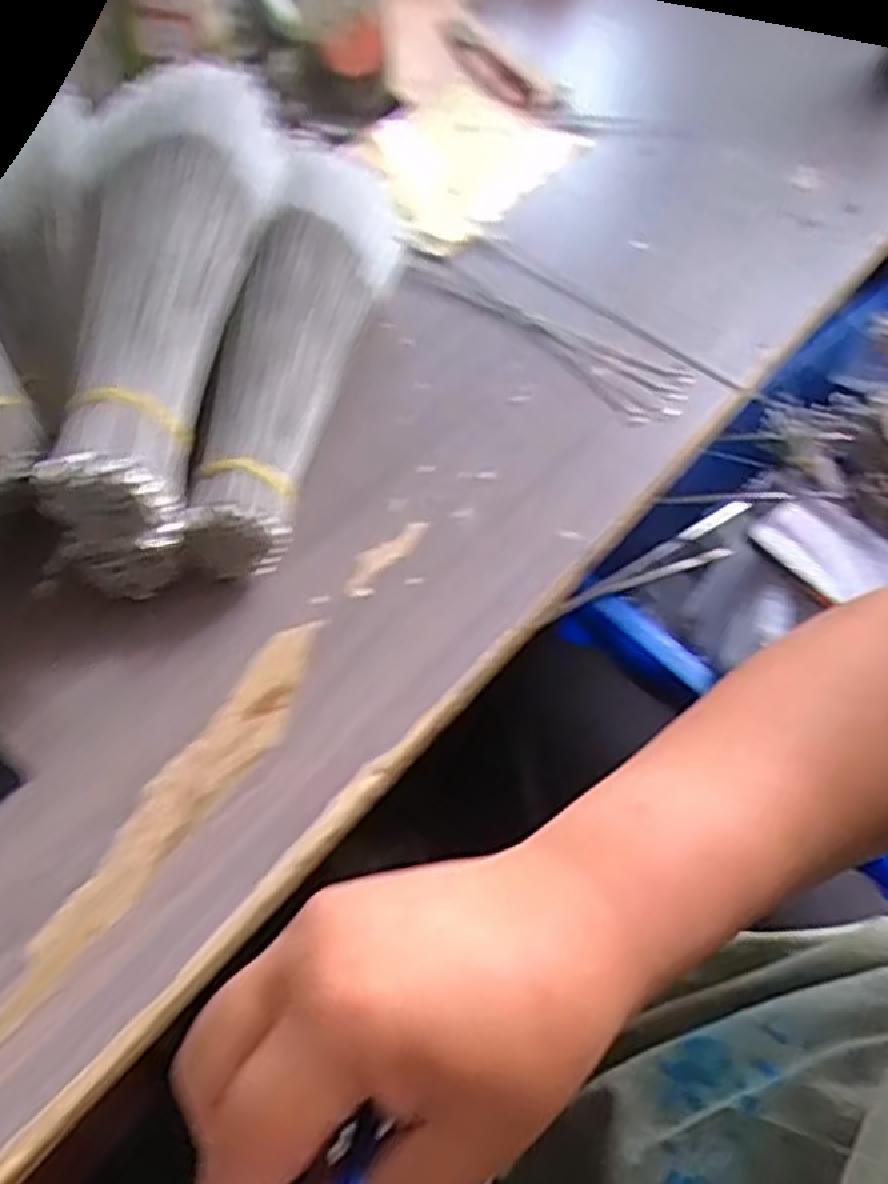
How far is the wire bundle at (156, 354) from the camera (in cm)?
40.1
